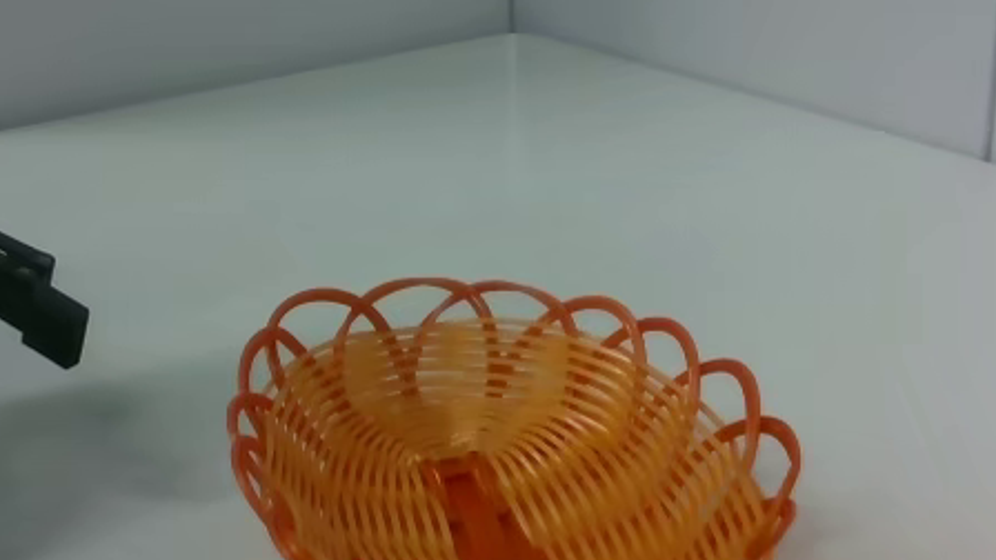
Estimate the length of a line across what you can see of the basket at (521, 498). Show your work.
Real size ≈ 12.3 cm
Opposite edges: (231, 451), (778, 538)
Size in pixels = √((778 − 231)² + (538 − 451)²) = 554 px
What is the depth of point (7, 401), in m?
0.467
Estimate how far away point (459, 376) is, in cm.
40.2
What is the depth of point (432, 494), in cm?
36.0
